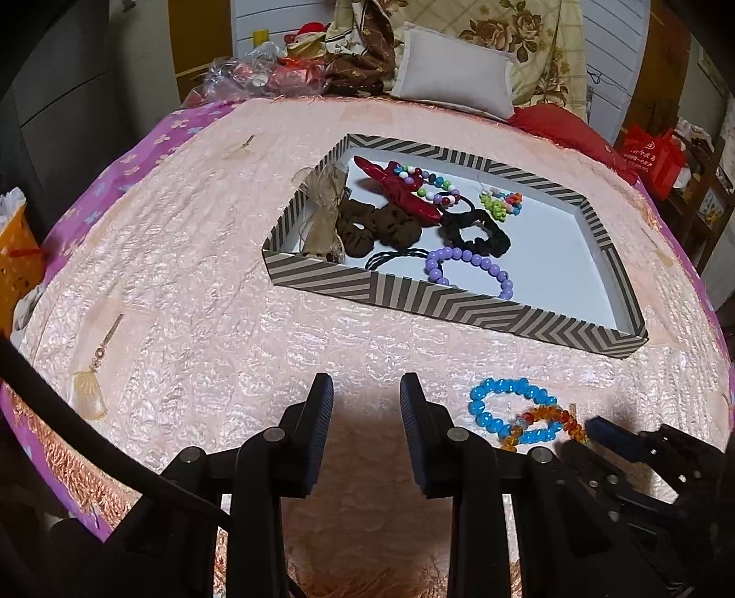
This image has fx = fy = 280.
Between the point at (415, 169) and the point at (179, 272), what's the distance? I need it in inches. about 10.5 in
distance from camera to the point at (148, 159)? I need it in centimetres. about 37.6 cm
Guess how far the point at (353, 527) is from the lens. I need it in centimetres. about 11.9 cm
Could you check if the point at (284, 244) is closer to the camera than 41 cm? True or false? true
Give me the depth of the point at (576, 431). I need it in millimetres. about 147 mm
